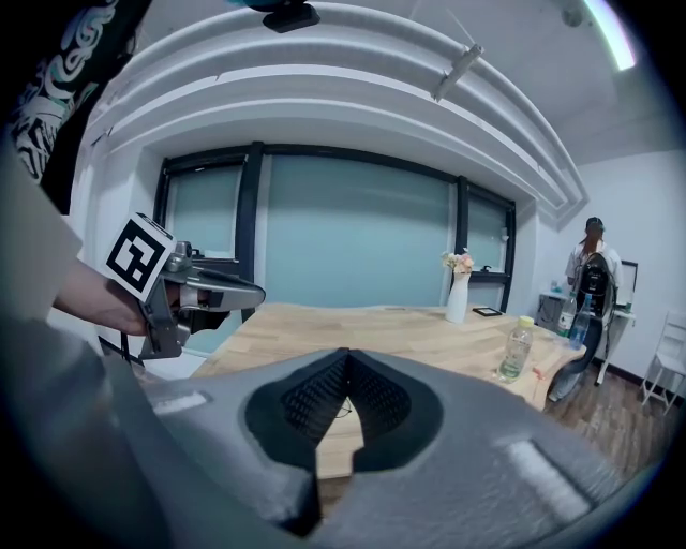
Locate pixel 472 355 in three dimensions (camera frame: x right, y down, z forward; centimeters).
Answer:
(40.6, 27.1, 40.8)

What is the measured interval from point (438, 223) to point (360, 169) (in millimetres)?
781

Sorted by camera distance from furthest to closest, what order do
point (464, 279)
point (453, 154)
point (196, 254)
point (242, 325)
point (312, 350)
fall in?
point (196, 254)
point (453, 154)
point (464, 279)
point (242, 325)
point (312, 350)

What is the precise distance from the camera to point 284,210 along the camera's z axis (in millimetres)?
1080

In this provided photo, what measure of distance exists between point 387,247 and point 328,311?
2.303 ft

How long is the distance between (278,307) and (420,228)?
3.853 ft

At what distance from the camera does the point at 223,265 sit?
39.55 inches

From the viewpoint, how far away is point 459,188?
115.9 cm

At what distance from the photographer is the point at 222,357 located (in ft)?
1.14

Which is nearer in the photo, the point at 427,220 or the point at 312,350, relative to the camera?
the point at 312,350

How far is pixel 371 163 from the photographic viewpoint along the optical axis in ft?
3.63

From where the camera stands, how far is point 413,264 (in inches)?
49.46

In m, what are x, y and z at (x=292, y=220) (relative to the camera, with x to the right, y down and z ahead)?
(-0.380, -0.360, 1.096)

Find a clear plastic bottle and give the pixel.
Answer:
(516, 350)

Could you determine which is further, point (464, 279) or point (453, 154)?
point (453, 154)

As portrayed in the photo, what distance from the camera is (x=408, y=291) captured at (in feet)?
4.21

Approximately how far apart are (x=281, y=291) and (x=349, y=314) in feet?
2.10

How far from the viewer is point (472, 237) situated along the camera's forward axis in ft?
4.30
